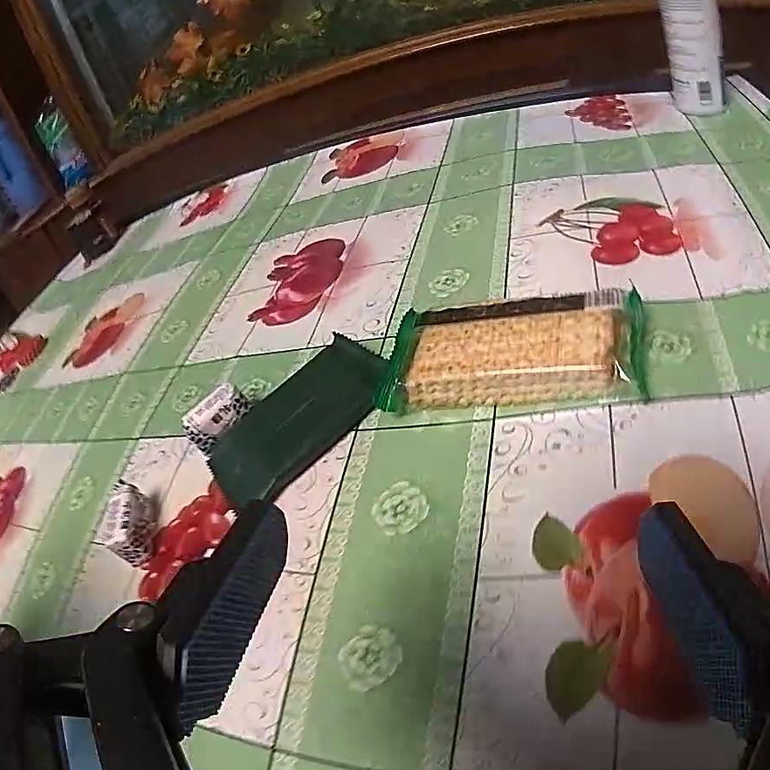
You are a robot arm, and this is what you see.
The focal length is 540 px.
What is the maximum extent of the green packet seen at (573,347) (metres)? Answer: approx. 0.106m
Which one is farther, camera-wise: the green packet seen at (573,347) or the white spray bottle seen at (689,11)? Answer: the white spray bottle
